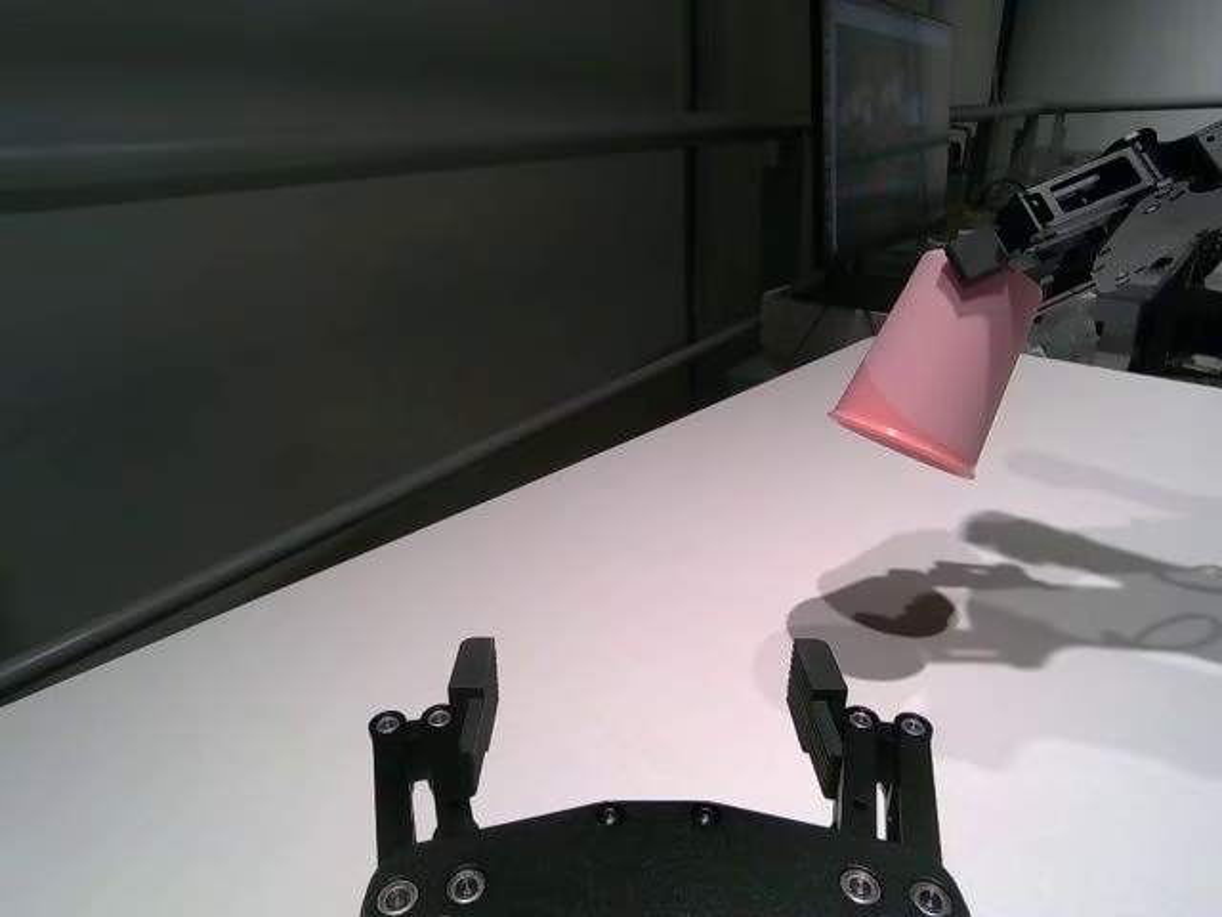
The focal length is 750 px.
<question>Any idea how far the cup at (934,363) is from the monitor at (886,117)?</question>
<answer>102.2 cm</answer>
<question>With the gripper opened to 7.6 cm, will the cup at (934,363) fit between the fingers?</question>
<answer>yes</answer>
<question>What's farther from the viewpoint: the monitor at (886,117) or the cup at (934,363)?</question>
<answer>the monitor</answer>
